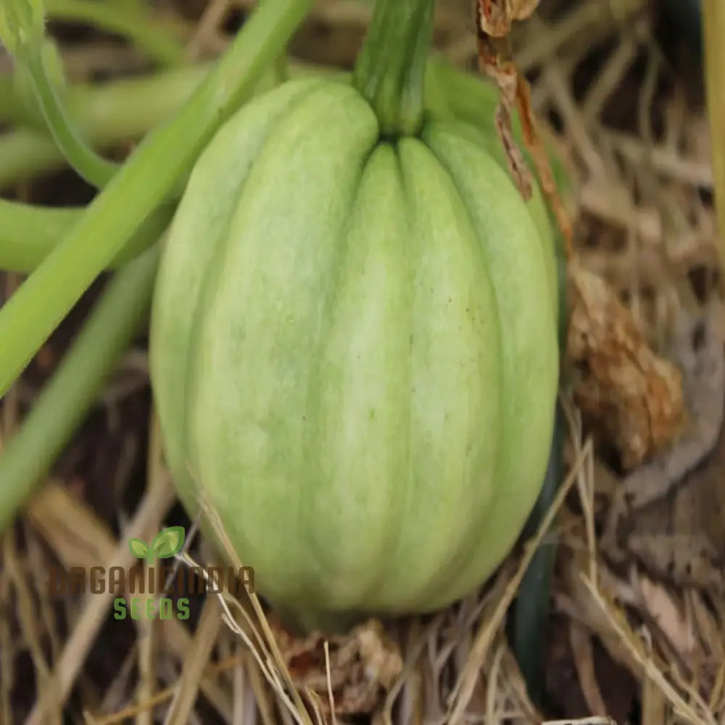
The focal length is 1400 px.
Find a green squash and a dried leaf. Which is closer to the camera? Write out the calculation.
Green squash: pixel (355, 352), depth ≈ 35.3 cm
Dried leaf: pixel (619, 373), depth ≈ 42.1 cm
Depths: 35.3 < 42.1
Closer: green squash
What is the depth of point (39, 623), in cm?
45.6
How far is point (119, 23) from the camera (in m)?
0.491
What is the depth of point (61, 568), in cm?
45.9
